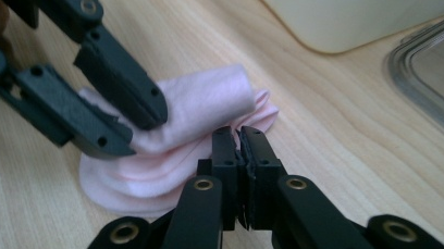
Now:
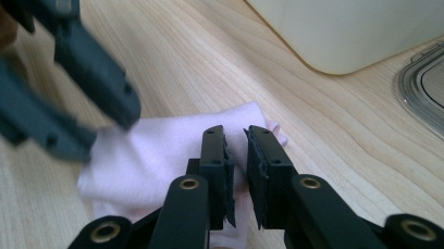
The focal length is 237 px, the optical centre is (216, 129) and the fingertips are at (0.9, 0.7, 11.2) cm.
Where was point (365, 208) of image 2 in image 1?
[352, 180]
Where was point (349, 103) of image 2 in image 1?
[341, 82]
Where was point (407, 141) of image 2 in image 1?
[394, 120]
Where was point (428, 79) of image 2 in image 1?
[416, 61]
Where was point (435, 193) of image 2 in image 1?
[418, 167]
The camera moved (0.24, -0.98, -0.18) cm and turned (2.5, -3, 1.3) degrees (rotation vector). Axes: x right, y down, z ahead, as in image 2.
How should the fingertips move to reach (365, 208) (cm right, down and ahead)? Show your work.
Same point in image 1: (352, 180)
Lens distortion: small
Without the rotation = (352, 180) rotated by (-2.5, 3, -1.3) degrees = (372, 189)
Disparity in y = 189 - 208 = -19 px
Pixels from centre = 189 - 129 = 60 px
Depth = (focal length · move down - pixels from centre · move ahead) / disparity = (237 · (-0.98) - 60 · (-0.18)) / (-19) = (-232.26 - (-10.8)) / (-19) = -221.46 / (-19) = 11.7 cm
Right of the camera = (x - centre x) · depth / focal length = (365 - 216) · 11.7 / 237 = 7.4 cm
Down from the camera = (y - centre y) · depth / focal length = (208 - 129) · 11.7 / 237 = 3.9 cm
From the fingertips = (right, down, depth) - fingertips = (7.4, 3.9, 11.7) - (0.9, 0.7, 11.2) = (6.5, 3.2, 0.5) cm
Between the fingers? no
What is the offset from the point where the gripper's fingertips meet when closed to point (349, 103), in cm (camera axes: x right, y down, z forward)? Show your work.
Same point in image 1: (341, 82)
Lens distortion: small
Without the rotation = (341, 82) rotated by (-2.5, 3, -1.3) degrees = (355, 88)
Disparity in y = 88 - 103 = -15 px
Pixels from centre = 88 - 129 = -41 px
Depth = (focal length · move down - pixels from centre · move ahead) / disparity = (237 · (-0.98) - (-41) · (-0.18)) / (-15) = (-232.26 - 7.38) / (-15) = -239.64 / (-15) = 16.0 cm
Right of the camera = (x - centre x) · depth / focal length = (349 - 216) · 16.0 / 237 = 9.0 cm
Down from the camera = (y - centre y) · depth / focal length = (103 - 129) · 16.0 / 237 = -1.8 cm
From the fingertips = (right, down, depth) - fingertips = (9.0, -1.8, 16.0) - (0.9, 0.7, 11.2) = (8.1, -2.5, 4.8) cm
Between the fingers? no
